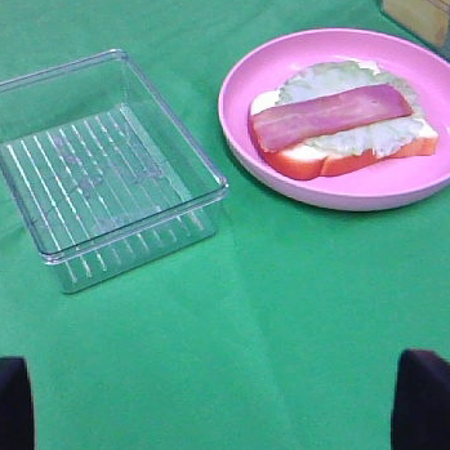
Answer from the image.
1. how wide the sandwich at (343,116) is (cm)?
It's about 14.2 centimeters across.
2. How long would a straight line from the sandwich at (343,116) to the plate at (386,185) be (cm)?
It comes to 6.4 centimeters.
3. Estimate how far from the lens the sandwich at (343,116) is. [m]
It's about 0.503 meters away.
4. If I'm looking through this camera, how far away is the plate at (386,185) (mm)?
Depth: 492 millimeters.
